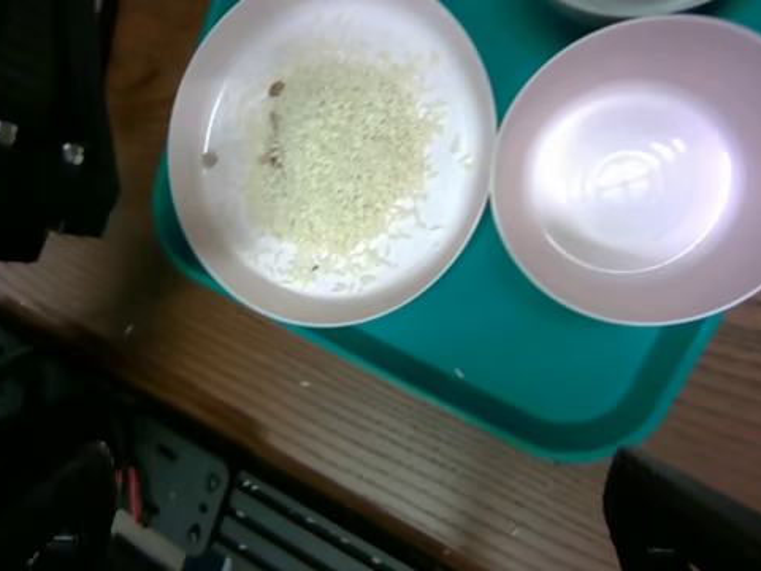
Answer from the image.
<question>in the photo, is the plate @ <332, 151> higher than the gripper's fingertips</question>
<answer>Yes.</answer>
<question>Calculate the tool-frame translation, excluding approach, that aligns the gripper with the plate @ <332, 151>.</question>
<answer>Move the gripper 15 mm to the left and 22 mm up.</answer>
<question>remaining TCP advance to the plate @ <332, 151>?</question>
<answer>Approximately 204 mm.</answer>
